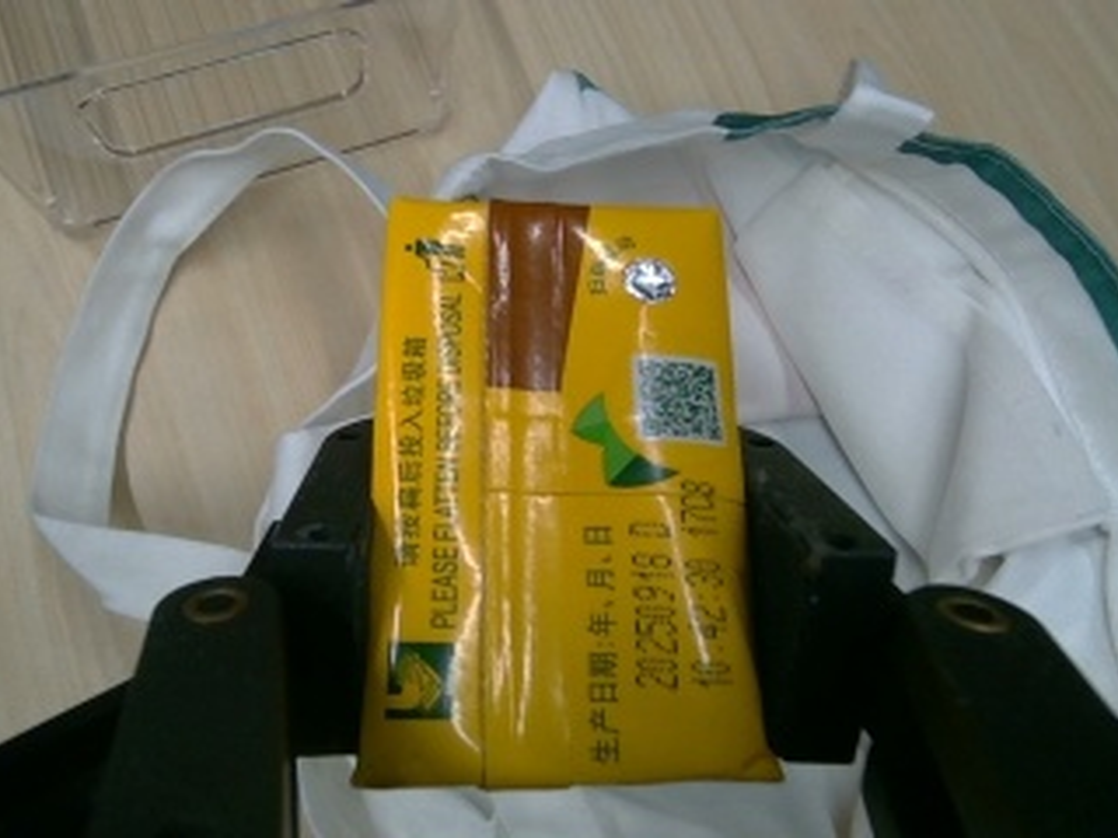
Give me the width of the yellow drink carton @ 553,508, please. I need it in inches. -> Approximately 1.6 in.
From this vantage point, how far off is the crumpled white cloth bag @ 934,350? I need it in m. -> The crumpled white cloth bag @ 934,350 sits about 0.245 m away.
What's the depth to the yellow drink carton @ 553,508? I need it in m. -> I'd estimate 0.079 m.
